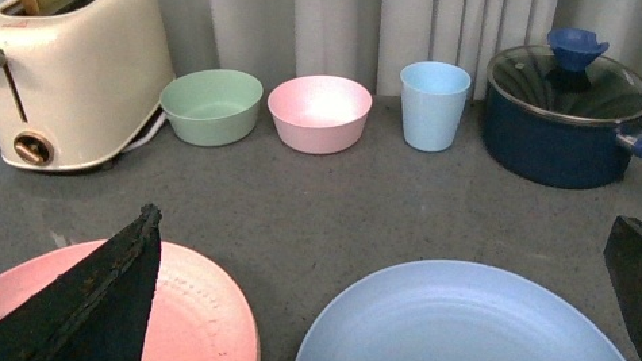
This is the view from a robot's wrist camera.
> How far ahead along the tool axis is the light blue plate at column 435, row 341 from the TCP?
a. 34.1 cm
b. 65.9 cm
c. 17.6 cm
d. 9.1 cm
c. 17.6 cm
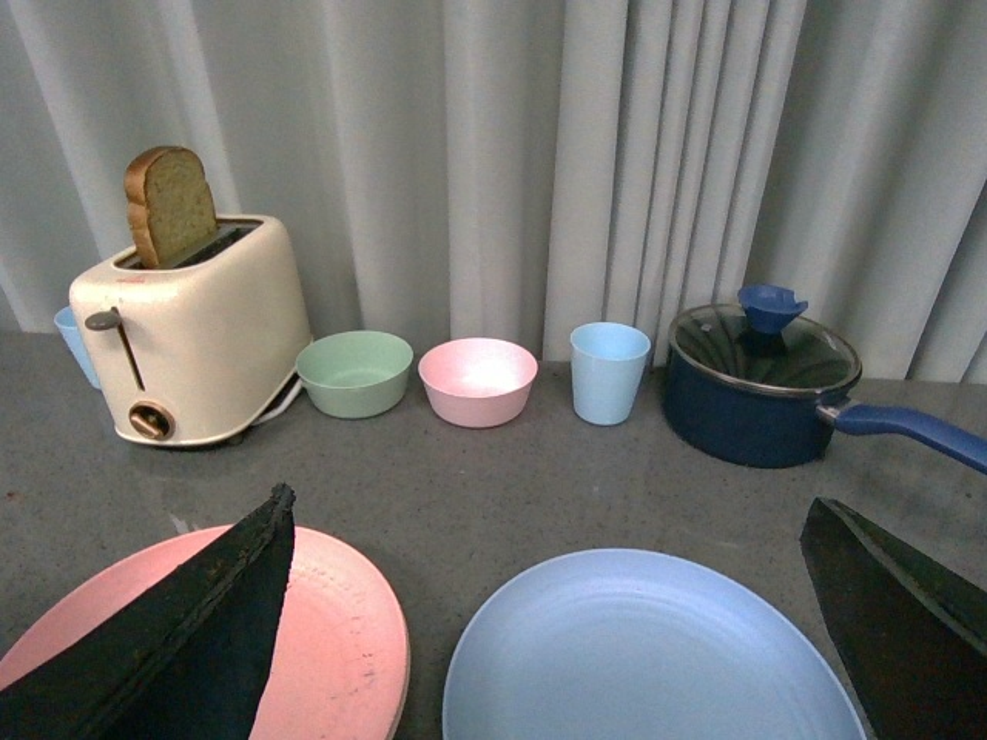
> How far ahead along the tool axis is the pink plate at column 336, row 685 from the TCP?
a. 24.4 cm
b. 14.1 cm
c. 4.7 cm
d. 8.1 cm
b. 14.1 cm
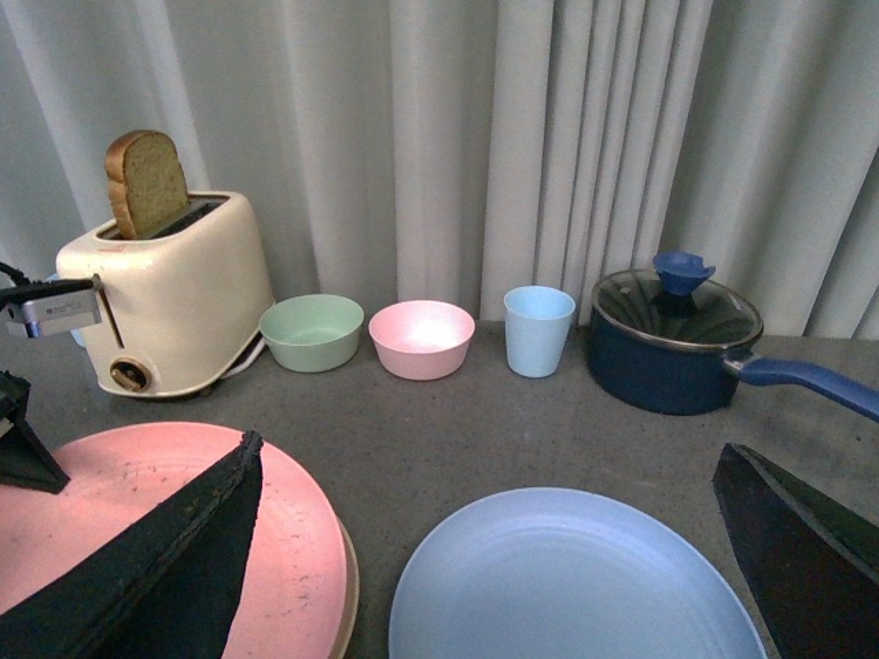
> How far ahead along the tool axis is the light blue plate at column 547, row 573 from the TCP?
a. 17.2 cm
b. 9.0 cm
a. 17.2 cm
